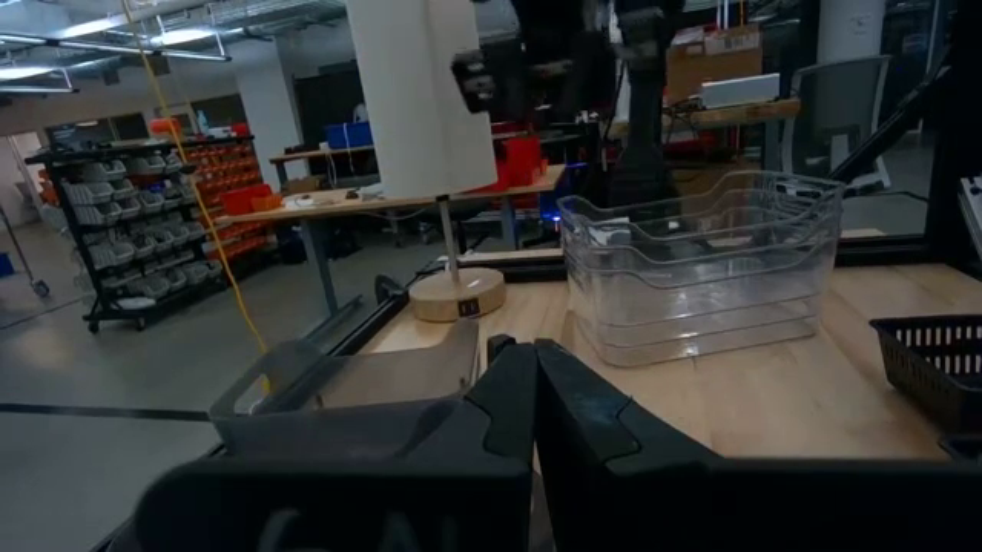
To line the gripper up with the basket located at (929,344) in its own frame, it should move 33.7 centimeters to the right and 12.7 centimeters down.
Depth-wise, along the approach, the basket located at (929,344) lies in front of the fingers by 25.7 centimeters.
